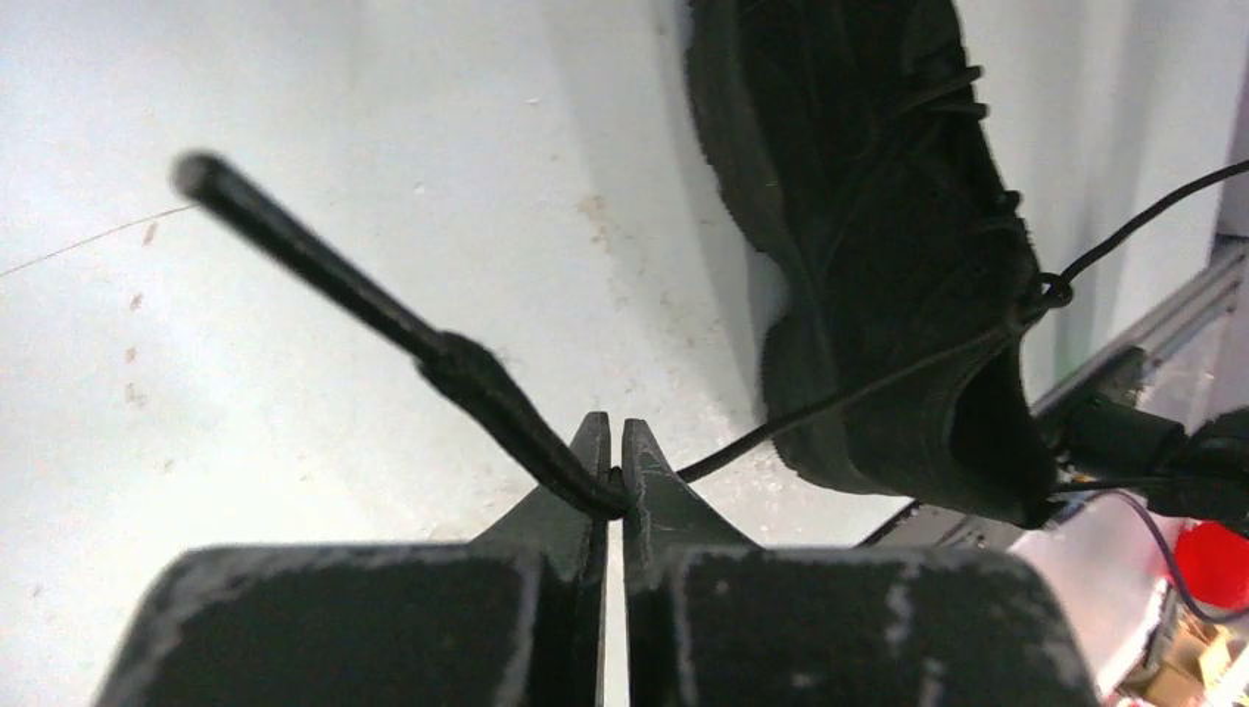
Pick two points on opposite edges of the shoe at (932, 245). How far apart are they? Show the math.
Actual size ≈ 8.7 cm
Edges: (789, 281), (1022, 223)
Size in the image = √((1022 − 789)² + (281 − 223)²) = 240 px
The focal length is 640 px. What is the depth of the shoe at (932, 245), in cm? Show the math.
Distance from the camera = focal length × actual size ÷ size in the image = 640 × 8.7 ÷ 240 = 23.2 cm
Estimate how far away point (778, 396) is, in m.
0.306
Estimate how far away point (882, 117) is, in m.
0.209
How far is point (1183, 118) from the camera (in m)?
0.481
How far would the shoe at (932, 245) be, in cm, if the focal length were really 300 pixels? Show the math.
Distance from the camera = focal length × actual size ÷ size in the image = 300 × 8.7 ÷ 240 = 10.9 cm
